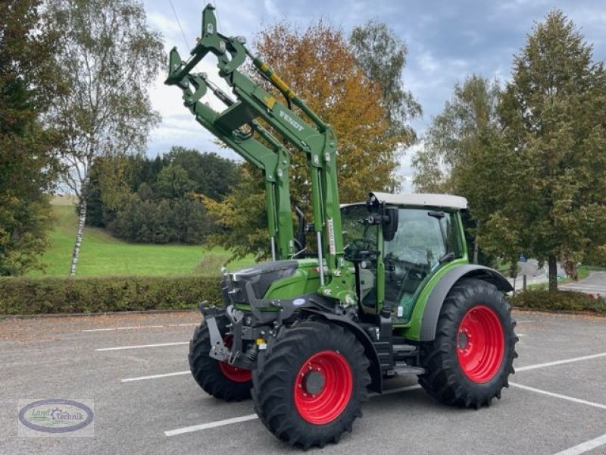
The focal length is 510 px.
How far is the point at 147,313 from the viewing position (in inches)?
543

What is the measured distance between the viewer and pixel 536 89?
16531 mm

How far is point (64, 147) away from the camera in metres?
15.1

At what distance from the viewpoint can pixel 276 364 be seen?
4125 millimetres

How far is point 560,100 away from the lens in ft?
51.4

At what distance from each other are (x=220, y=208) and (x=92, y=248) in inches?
1665

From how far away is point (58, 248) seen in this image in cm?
5103

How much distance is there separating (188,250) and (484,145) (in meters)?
45.7

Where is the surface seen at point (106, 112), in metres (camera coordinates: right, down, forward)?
(-7.30, -4.26, 19.09)

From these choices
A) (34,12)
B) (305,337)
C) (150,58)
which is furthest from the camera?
(150,58)

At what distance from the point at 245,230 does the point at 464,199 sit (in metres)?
8.94

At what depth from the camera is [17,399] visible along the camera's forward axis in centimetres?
575

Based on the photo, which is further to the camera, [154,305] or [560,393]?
[154,305]

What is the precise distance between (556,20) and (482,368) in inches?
594

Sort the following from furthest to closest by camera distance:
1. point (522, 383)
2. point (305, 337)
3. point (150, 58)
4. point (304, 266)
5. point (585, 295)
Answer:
point (150, 58) > point (585, 295) > point (522, 383) > point (304, 266) > point (305, 337)

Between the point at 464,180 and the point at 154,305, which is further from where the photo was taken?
the point at 464,180

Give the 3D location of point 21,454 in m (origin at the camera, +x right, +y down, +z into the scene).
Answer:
(-2.27, 1.83, 4.15)

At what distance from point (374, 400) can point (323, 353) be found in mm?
1652

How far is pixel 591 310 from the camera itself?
15.0 metres

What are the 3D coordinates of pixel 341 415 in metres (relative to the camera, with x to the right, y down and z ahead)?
(0.33, 1.60, 4.39)

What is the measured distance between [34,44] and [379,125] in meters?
9.44

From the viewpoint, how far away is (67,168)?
1733 centimetres

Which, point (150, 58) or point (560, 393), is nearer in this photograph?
point (560, 393)
